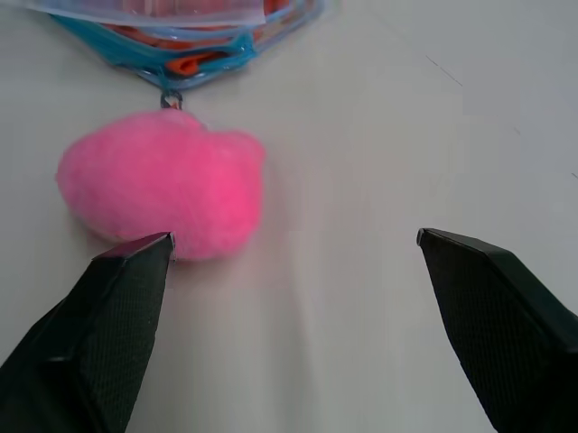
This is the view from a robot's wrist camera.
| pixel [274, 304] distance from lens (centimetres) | 19.7 |
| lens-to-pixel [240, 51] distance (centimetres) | 24.0 |
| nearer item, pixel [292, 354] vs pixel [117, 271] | pixel [117, 271] |
